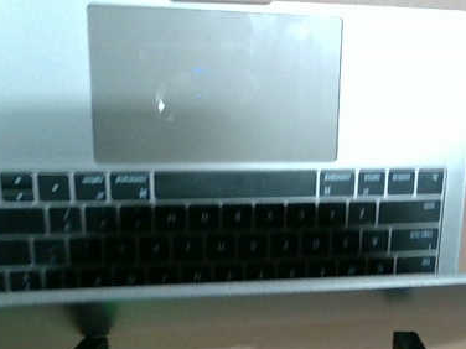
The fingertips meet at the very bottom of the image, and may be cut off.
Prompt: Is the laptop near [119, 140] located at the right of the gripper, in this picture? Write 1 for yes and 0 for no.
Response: 0

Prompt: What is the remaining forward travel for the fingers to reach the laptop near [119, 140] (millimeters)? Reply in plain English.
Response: Counting only the direction the gripper points, the laptop near [119, 140] is ahead of the jaw tips by 100 millimetres.

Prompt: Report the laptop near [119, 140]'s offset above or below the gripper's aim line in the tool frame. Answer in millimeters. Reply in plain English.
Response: In the gripper's own frame, the vertical correction needed to align with the laptop near [119, 140] is 66 millimetres up.

